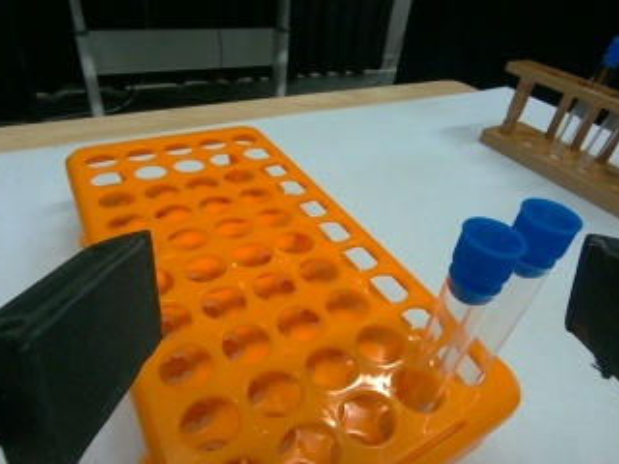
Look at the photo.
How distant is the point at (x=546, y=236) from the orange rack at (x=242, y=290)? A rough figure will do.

Around 0.12 m.

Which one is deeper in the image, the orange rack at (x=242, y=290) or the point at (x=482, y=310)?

The orange rack at (x=242, y=290).

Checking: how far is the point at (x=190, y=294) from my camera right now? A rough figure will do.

Around 0.17 m.

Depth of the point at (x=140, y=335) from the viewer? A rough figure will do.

Around 0.08 m.

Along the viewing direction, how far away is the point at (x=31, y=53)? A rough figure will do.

Around 1.73 m.

